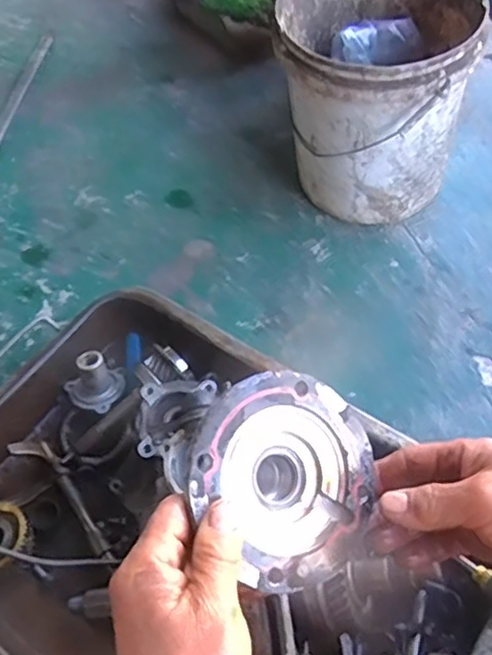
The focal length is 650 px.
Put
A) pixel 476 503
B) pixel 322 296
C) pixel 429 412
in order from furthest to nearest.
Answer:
pixel 322 296
pixel 429 412
pixel 476 503

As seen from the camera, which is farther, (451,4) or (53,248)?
(53,248)

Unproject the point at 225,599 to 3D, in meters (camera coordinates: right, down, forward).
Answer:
(-0.009, 0.123, 0.299)

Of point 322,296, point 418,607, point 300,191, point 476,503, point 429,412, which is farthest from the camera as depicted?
point 300,191

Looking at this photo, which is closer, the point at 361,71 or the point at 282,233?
the point at 361,71

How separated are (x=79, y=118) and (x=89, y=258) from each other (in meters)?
0.354

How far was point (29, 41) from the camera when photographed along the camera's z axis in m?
1.390

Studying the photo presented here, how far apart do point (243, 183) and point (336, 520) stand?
834mm

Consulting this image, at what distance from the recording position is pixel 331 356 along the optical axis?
3.060 feet

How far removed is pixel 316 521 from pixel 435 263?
72.8 cm

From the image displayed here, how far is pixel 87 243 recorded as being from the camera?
1.088 meters

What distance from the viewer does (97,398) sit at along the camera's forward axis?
2.914 ft

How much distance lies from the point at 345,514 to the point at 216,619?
0.358 feet

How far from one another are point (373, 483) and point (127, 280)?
0.728 metres

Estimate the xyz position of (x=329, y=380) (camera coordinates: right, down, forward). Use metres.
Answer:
(0.118, 0.074, 0.914)

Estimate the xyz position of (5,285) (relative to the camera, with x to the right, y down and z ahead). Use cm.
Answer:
(-38.3, -6.8, 105.3)

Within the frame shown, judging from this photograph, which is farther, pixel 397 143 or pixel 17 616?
pixel 397 143

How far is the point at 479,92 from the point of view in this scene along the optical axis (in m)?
1.217

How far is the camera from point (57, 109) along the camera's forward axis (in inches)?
50.25

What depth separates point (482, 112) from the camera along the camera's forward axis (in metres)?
1.177

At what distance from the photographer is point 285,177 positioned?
1127 mm

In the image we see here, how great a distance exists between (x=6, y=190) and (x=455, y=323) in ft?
2.633

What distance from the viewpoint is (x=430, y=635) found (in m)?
0.720
